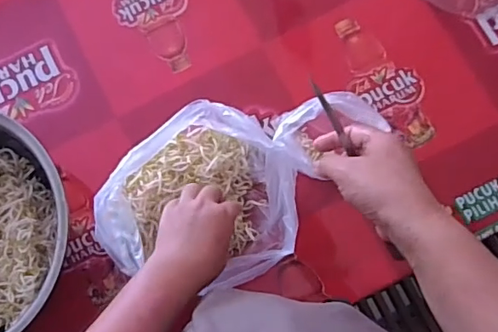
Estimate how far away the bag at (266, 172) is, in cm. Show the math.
Edge pixels: (93, 202), (295, 203)
True size ~ 23.4 cm
Size in pixels = sqrt((295 - 93)**2 + (203 - 202)**2) = 202 px
Focal length ~ 500 px
Distance from the camera = focal length * true size / size in pixels = 500 * 23.4 / 202 = 57.9 cm
